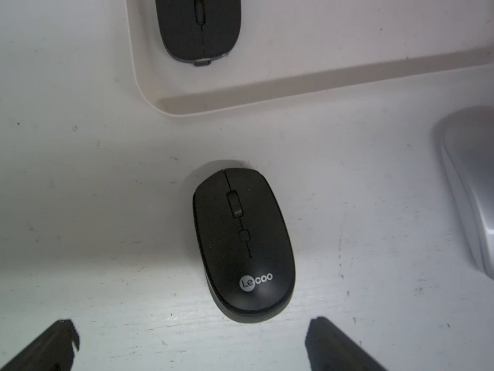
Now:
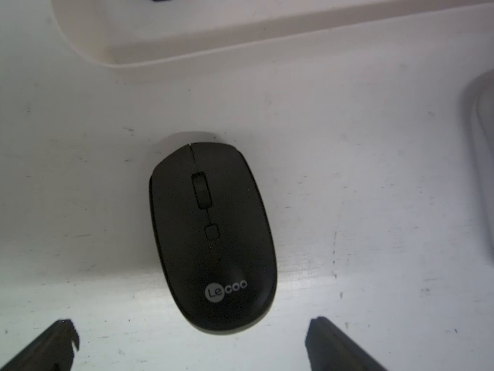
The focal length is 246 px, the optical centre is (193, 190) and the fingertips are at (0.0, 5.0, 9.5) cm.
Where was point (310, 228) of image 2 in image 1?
[320, 236]
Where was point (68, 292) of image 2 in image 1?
[121, 290]
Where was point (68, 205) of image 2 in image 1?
[125, 217]
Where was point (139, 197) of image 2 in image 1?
[183, 210]
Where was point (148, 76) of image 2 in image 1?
[190, 119]
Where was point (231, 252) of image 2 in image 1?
[259, 251]
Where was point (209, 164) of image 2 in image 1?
[240, 184]
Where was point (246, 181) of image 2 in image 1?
[268, 197]
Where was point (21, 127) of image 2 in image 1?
[92, 157]
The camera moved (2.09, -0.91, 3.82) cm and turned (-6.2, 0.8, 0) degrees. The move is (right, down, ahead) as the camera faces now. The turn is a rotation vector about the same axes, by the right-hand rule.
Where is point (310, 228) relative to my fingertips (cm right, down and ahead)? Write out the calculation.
In image 1: (320, 236)
Lens distortion: small
Without the rotation = (320, 236) rotated by (6.2, -0.8, 0) degrees = (314, 209)
Disparity in y = 209 - 228 = -19 px
Pixels from centre = 209 - 190 = 19 px
Depth = (focal length * move down - pixels from centre * move ahead) / disparity = (246 * (-0.91) - 19 * 3.82) / (-19) = (-223.86 - 72.58) / (-19) = -296.44 / (-19) = 15.6 cm
Right of the camera ~ 7.5 cm
Down from the camera ~ 2.2 cm
From the fingertips = (right, down, depth) - fingertips = (7.5, 2.2, 15.6) - (0.0, 5.0, 9.5) = (7.5, -2.8, 6.1) cm
Between the fingers? no
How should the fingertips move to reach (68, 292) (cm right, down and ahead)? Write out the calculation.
In image 1: (121, 290)
Lens distortion: small
Without the rotation = (121, 290) rotated by (6.2, -0.8, 0) degrees = (120, 261)
Disparity in x = 120 - 68 = 52 px
Pixels from centre = 120 - 193 = -73 px
Depth = (focal length * move right - pixels from centre * move ahead) / disparity = (246 * 2.09 - (-73) * 3.82) / 52 = (514.14 - (-278.86)) / 52 = 793 / 52 = 15.2 cm
Right of the camera ~ -7.8 cm
Down from the camera ~ 5.9 cm
From the fingertips = (right, down, depth) - fingertips = (-7.8, 5.9, 15.2) - (0.0, 5.0, 9.5) = (-7.8, 0.9, 5.7) cm
Between the fingers? no
